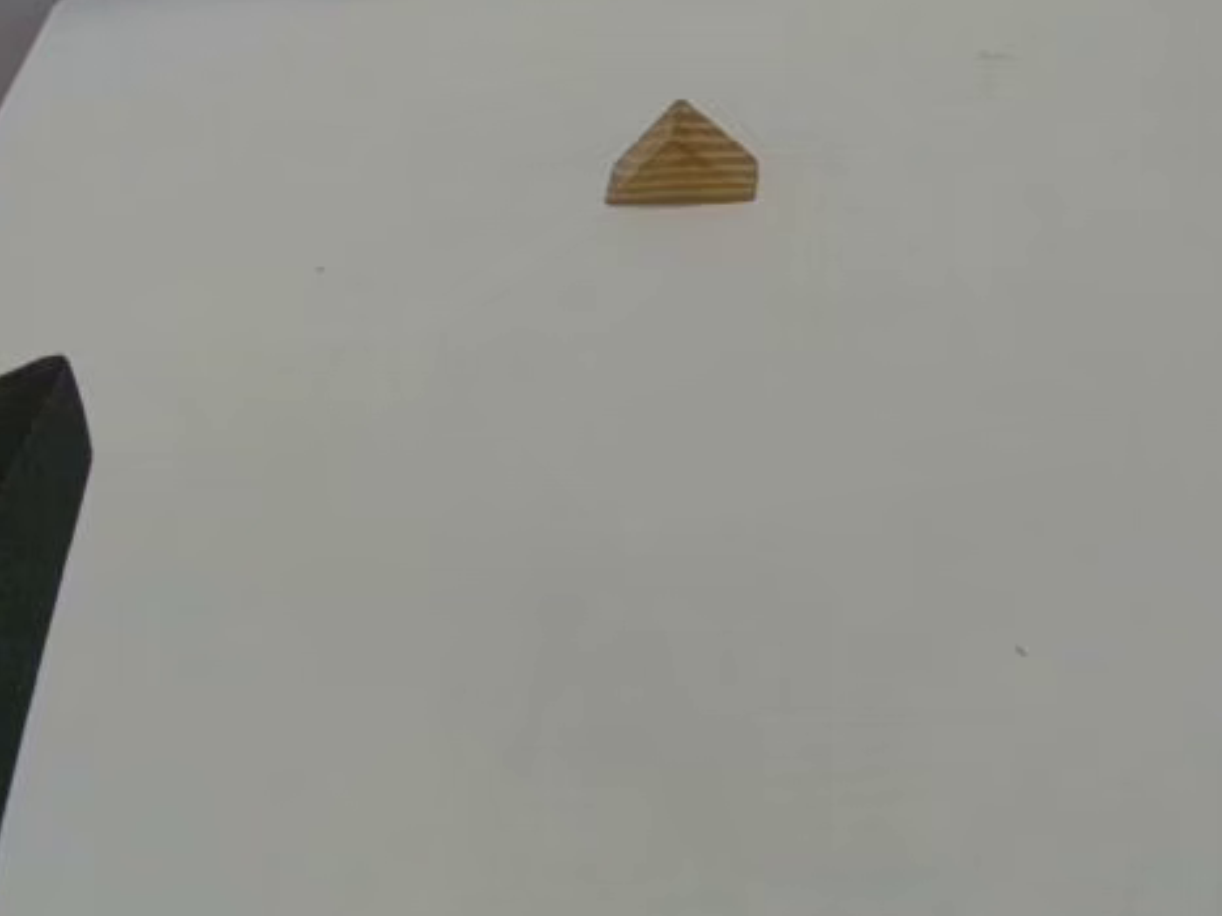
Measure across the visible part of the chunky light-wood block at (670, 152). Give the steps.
Real span ≈ 4.0 cm
Edge pixels: (622, 154), (748, 150)
Span in the image = √((748 − 622)² + (154 − 150)²) = 126 px
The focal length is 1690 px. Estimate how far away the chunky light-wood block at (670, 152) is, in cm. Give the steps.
Distance from the camera = focal length × real span / span in the image = 1690 × 4.0 / 126 = 53.7 cm
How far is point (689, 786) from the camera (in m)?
0.368
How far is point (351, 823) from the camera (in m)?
0.369
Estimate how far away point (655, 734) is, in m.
0.380
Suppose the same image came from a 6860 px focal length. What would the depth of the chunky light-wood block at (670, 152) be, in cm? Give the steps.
Distance from the camera = focal length × real span / span in the image = 6860 × 4.0 / 126 = 217.8 cm
